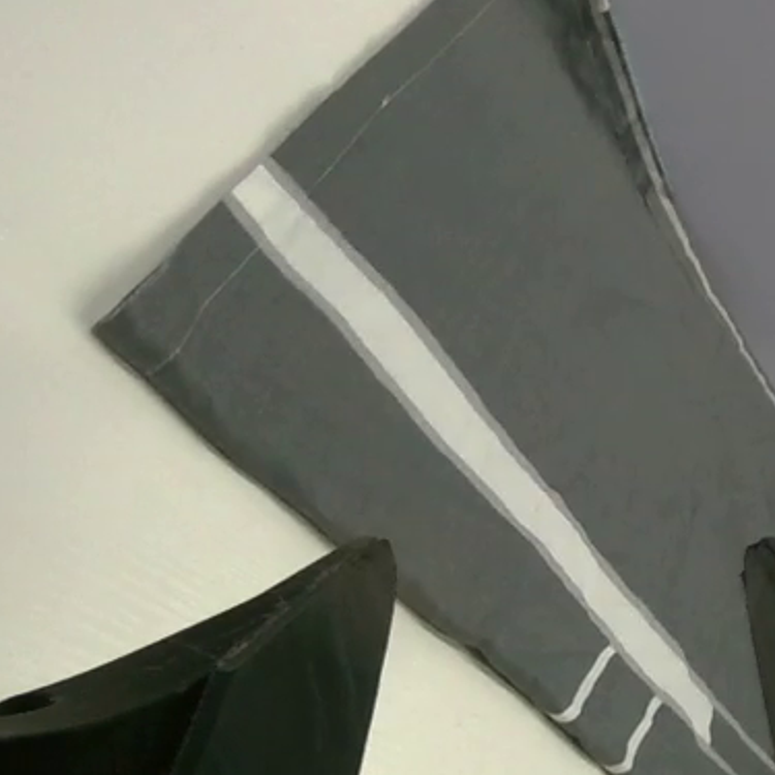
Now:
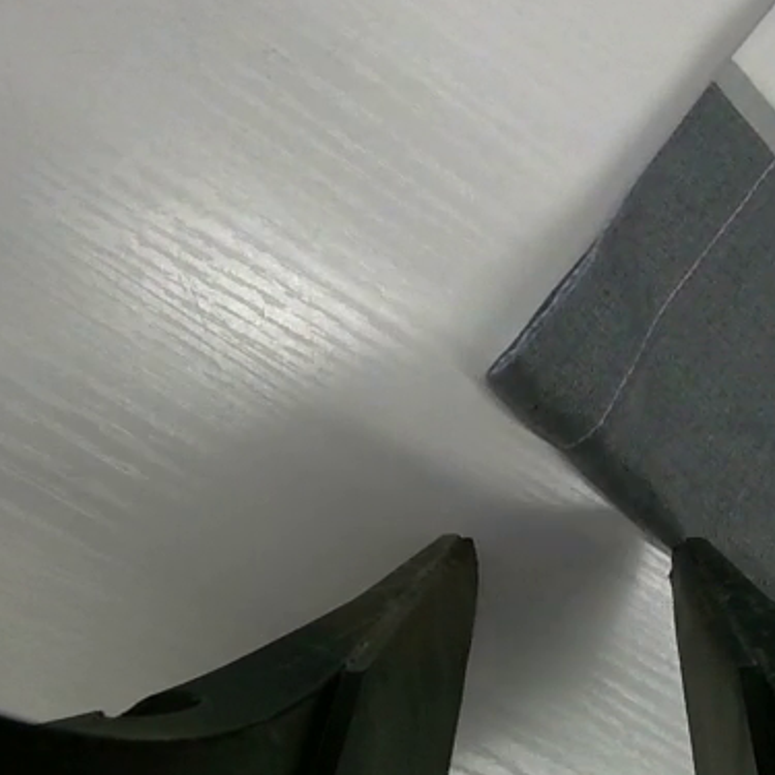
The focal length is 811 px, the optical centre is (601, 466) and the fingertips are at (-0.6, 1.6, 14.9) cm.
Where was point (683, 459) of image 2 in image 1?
[224, 386]
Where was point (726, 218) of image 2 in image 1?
[234, 269]
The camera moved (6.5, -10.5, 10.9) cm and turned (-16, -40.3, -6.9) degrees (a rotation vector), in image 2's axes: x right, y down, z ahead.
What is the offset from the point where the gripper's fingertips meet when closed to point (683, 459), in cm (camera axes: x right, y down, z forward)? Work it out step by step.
In image 1: (224, 386)
Lens distortion: small
Without the rotation = (224, 386) rotated by (16, 40.3, 6.9) degrees = (849, 137)
Parallax in y = 137 − 459 = -322 px
Pixels from centre = 137 − 466 = -329 px
Depth = (focal length × move down − pixels from centre × move ahead) ÷ parallax = (811 × (-10.5) − (-329) × 10.9) ÷ (-322) = (-8515.5 − (-3586.1)) ÷ (-322) = -4929.4 ÷ (-322) = 15.3 cm
Right of the camera = (x − centre x) × depth ÷ focal length = (683 − 601) × 15.3 ÷ 811 = 1.5 cm
Down from the camera = (y − centre y) × depth ÷ focal length = (459 − 466) × 15.3 ÷ 811 = -0.1 cm
From the fingertips = (right, down, depth) − fingertips = (1.5, -0.1, 15.3) − (-0.6, 1.6, 14.9) = (2.1, -1.7, 0.4) cm
Between the fingers? no
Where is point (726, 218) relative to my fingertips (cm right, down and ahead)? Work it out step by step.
In image 1: (234, 269)
Lens distortion: small
Without the rotation = (234, 269) rotated by (16, 40.3, 6.9) degrees = (872, 2)
Parallax in y = 2 − 218 = -216 px
Pixels from centre = 2 − 466 = -464 px
Depth = (focal length × move down − pixels from centre × move ahead) ÷ parallax = (811 × (-10.5) − (-464) × 10.9) ÷ (-216) = (-8515.5 − (-5057.6)) ÷ (-216) = -3457.9 ÷ (-216) = 16.0 cm
Right of the camera = (x − centre x) × depth ÷ focal length = (726 − 601) × 16.0 ÷ 811 = 2.5 cm
Down from the camera = (y − centre y) × depth ÷ focal length = (218 − 466) × 16.0 ÷ 811 = -4.9 cm
From the fingertips = (right, down, depth) − fingertips = (2.5, -4.9, 16.0) − (-0.6, 1.6, 14.9) = (3.1, -6.5, 1.1) cm
Between the fingers? no
